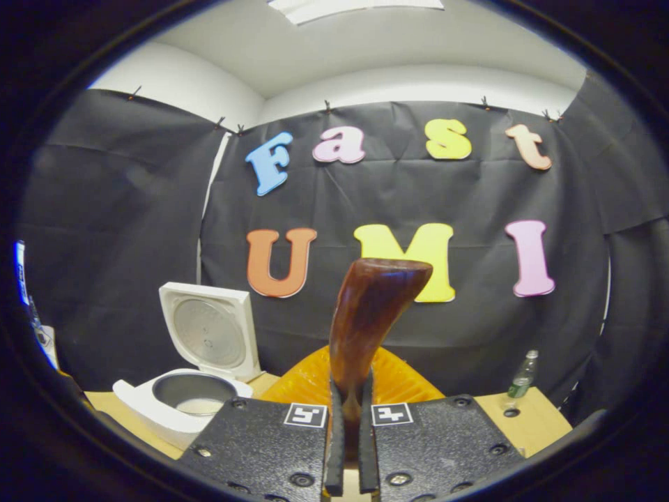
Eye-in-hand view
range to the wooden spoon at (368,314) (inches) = 2.8
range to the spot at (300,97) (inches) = 55.6
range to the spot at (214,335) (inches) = 14.0
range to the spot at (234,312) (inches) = 13.8
